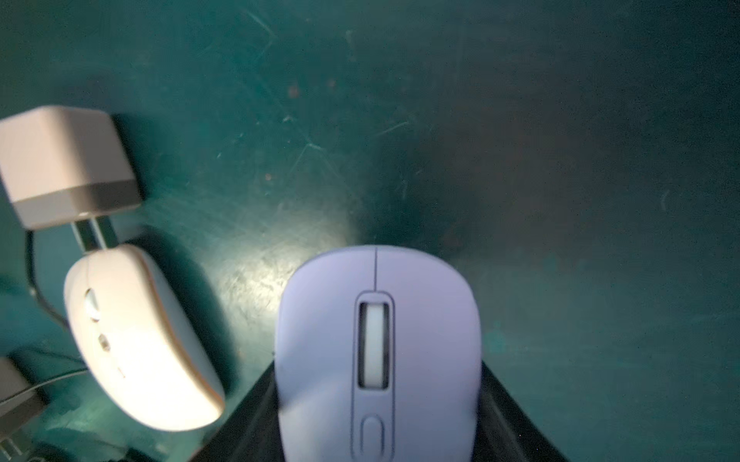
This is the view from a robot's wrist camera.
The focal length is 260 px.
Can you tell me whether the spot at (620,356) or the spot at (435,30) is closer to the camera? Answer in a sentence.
The nearer one is the spot at (435,30).
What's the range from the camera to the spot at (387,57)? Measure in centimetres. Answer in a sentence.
It's about 10.6 cm away.
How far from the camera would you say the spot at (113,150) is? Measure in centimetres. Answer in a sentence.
That's 11.9 cm.
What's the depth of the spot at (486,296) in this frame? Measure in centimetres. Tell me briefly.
Around 12.5 cm.
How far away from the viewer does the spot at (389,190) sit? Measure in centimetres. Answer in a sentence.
The depth is 11.9 cm.
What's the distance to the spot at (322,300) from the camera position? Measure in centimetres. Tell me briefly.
About 7.1 cm from the camera.
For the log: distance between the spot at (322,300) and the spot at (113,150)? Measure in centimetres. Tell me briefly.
Best guess: 12.5 cm.
